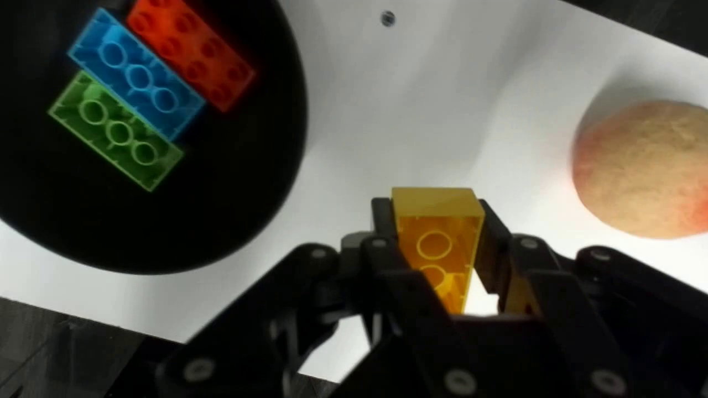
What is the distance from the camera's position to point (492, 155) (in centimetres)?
25.3

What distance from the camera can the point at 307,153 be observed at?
251mm

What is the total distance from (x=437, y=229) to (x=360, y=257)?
0.03 metres

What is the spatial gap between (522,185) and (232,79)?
0.19m

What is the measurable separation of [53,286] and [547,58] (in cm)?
35.6

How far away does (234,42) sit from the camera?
211mm

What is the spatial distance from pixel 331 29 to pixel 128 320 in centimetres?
24.8

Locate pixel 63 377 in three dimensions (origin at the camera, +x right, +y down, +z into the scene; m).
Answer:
(-0.942, 0.571, 1.310)

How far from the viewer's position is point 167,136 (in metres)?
0.22

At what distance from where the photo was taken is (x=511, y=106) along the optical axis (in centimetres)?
24.3

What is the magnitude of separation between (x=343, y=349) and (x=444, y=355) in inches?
9.84

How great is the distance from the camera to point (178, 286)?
28.5 centimetres

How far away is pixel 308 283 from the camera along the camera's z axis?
10.3 centimetres

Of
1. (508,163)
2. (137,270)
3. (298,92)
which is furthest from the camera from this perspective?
(508,163)

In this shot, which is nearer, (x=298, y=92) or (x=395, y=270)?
(x=395, y=270)

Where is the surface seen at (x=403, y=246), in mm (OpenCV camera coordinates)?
(14, 14, 123)

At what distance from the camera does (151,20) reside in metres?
0.20

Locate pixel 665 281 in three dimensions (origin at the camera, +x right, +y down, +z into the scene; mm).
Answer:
(80, 21, 106)

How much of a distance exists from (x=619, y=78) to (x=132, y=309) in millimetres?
353

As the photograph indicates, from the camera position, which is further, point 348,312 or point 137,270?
point 137,270

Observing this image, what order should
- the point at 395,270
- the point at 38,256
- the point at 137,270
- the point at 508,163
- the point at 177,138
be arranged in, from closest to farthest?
1. the point at 395,270
2. the point at 137,270
3. the point at 177,138
4. the point at 508,163
5. the point at 38,256

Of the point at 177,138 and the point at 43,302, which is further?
the point at 43,302

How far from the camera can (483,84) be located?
23.8 cm
